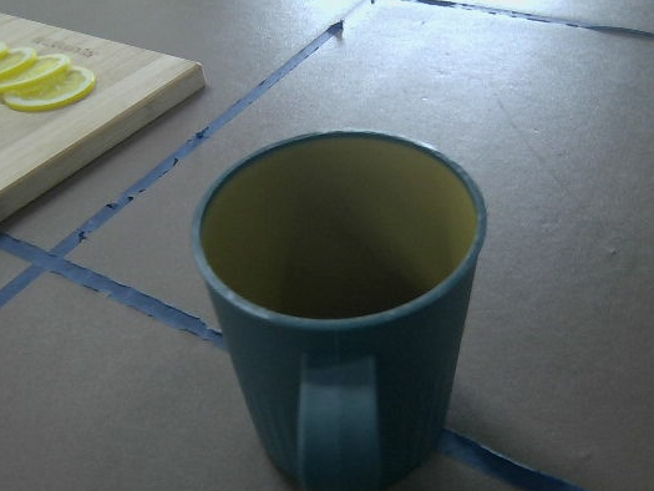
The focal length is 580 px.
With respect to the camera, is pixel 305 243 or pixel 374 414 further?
pixel 305 243

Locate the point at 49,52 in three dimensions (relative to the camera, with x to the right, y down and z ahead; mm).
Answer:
(-212, -147, 449)

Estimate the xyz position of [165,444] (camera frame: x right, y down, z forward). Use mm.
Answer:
(-61, 75, 220)

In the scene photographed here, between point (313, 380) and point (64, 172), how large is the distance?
0.27m

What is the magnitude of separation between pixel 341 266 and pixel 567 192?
158mm

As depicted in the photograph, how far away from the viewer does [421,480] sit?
0.659ft

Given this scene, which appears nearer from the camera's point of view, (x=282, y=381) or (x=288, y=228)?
(x=282, y=381)

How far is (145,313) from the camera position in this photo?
0.27m

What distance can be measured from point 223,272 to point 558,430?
0.14 m

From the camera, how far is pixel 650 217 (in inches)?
11.58

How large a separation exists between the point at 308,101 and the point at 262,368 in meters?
0.28

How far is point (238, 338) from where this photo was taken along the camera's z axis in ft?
0.51

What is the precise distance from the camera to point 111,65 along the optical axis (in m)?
0.43

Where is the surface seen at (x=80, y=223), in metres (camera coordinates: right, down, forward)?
(-0.134, -0.012, 0.319)

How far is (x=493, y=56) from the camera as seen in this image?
438mm

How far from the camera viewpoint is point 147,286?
281mm

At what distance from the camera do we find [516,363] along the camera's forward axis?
0.23 meters

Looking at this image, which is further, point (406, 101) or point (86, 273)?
point (406, 101)

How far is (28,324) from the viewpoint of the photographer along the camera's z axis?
10.51 inches

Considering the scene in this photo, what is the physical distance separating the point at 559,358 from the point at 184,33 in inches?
16.18

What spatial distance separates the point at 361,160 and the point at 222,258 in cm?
5.7

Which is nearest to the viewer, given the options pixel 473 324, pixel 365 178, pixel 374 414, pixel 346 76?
pixel 374 414

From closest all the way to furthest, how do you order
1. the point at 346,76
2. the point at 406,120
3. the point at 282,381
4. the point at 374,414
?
the point at 374,414 < the point at 282,381 < the point at 406,120 < the point at 346,76
